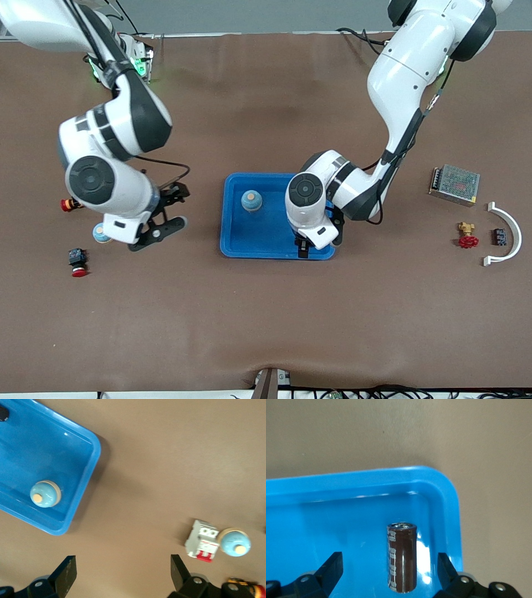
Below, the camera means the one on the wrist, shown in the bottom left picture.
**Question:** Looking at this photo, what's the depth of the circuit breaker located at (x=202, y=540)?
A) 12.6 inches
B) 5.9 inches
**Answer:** A

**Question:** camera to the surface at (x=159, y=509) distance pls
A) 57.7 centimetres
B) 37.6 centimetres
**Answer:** B

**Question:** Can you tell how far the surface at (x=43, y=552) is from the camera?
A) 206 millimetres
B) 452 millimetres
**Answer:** B

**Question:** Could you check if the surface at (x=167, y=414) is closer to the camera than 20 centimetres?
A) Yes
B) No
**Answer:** B

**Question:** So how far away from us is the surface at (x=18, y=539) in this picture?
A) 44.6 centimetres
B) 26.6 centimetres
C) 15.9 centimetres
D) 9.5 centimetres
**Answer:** A

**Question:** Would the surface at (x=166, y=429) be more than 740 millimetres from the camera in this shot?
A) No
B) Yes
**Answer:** A

